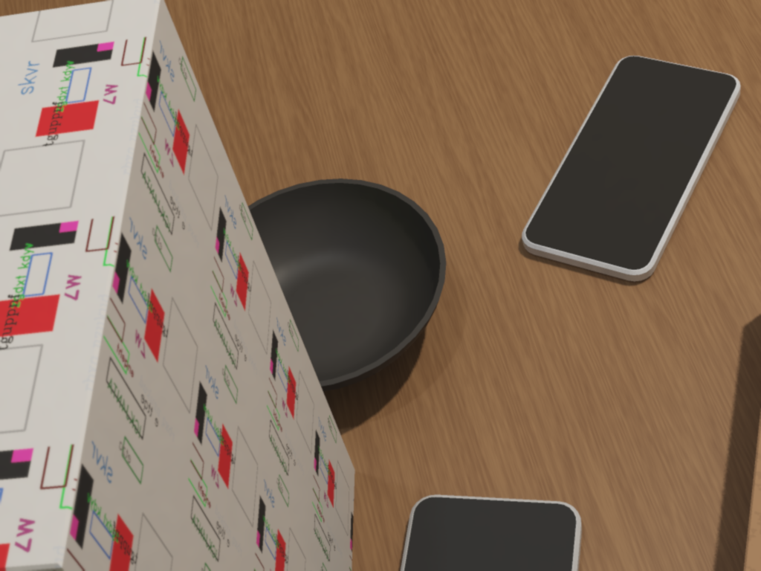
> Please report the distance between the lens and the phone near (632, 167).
The camera is 722 mm from the phone near (632, 167).
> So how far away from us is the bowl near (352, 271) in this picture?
Somewhere near 720 mm.
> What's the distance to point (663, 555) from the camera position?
The depth is 594 mm.
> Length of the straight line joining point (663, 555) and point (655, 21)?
I'd say 340 mm.
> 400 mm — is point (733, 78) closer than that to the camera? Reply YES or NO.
NO
